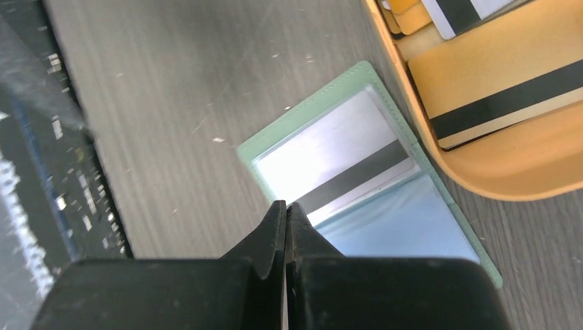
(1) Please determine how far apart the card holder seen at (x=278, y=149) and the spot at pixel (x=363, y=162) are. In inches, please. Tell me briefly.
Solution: Approximately 2.2 inches.
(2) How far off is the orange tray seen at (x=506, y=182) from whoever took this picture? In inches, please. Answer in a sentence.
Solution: That's 5.9 inches.
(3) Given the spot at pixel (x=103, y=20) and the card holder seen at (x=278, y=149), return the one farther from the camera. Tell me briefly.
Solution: Probably the spot at pixel (x=103, y=20).
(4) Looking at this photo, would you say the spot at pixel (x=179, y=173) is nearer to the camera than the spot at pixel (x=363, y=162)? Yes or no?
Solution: No
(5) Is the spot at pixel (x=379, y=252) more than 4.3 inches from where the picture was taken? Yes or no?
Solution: Yes
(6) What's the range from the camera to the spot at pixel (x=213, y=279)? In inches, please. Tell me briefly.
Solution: About 1.3 inches from the camera.
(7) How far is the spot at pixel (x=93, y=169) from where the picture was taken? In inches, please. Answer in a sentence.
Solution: I'd say 10.5 inches.
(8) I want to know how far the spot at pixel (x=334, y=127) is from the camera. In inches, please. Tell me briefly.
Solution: 7.6 inches, roughly.
